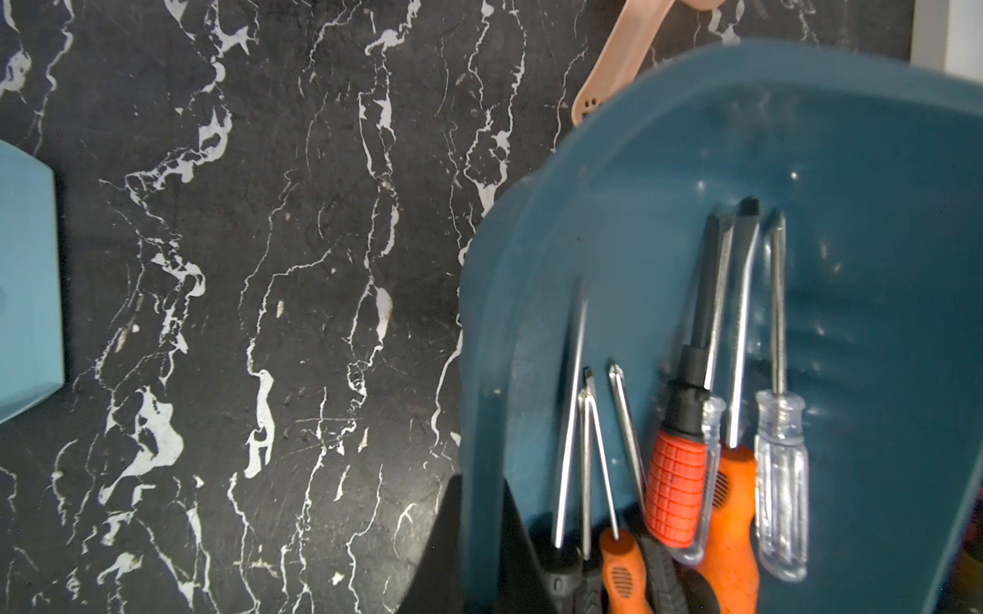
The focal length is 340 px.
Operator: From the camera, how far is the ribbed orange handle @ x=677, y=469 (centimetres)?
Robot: 14.1 centimetres.
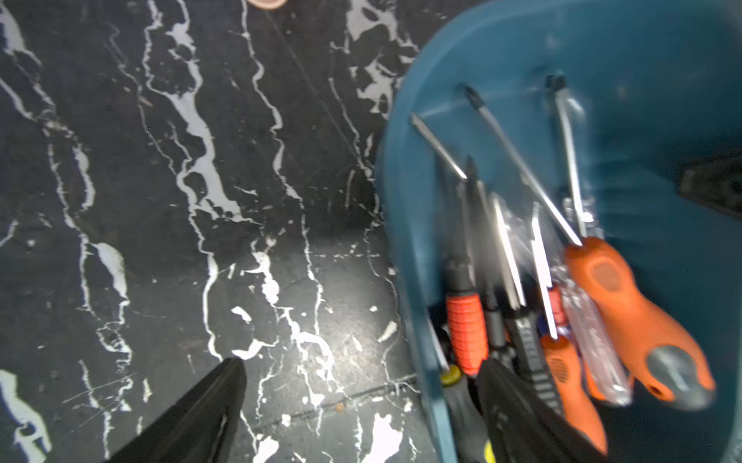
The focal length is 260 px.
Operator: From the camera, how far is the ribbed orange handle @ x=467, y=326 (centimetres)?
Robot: 13.9 centimetres.
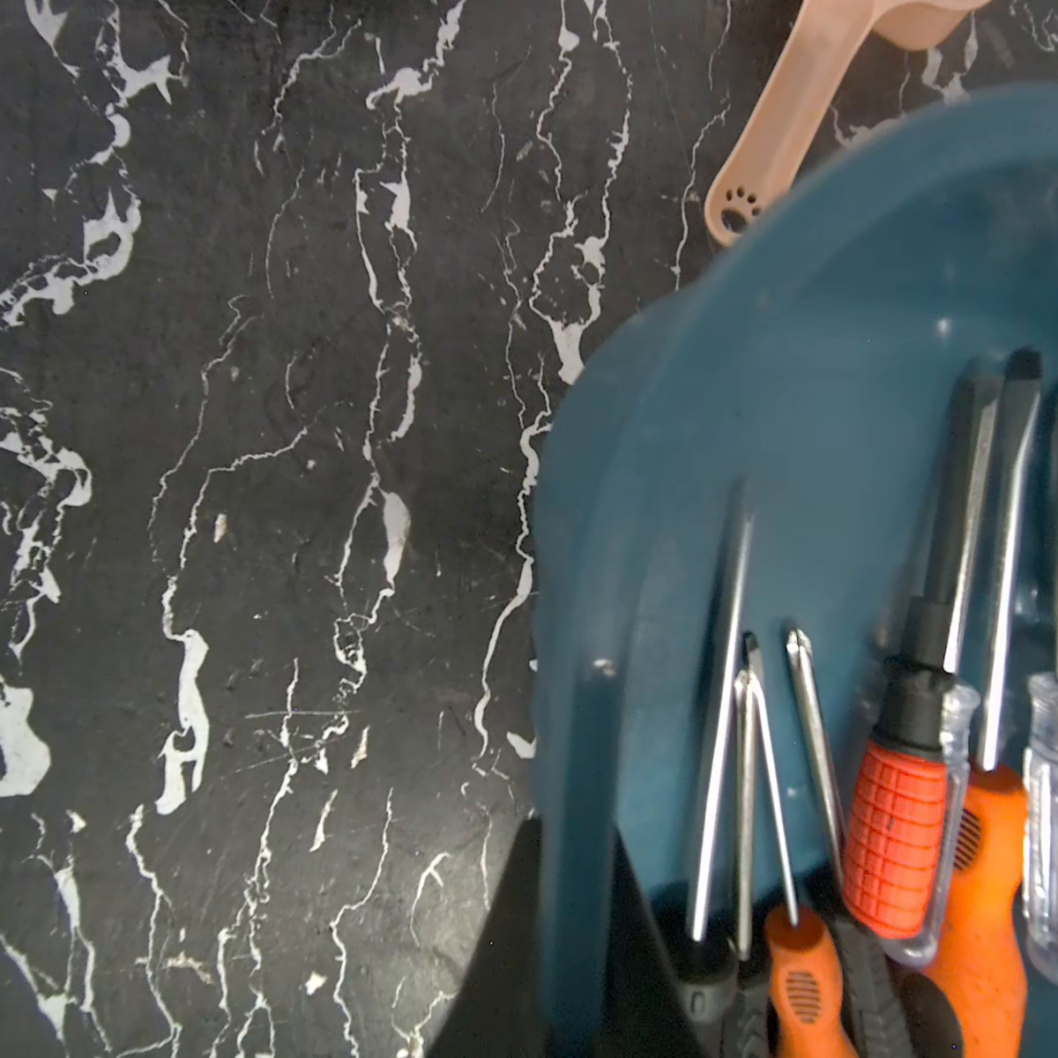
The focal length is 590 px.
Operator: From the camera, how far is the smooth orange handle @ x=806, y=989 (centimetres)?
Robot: 13.7 centimetres.
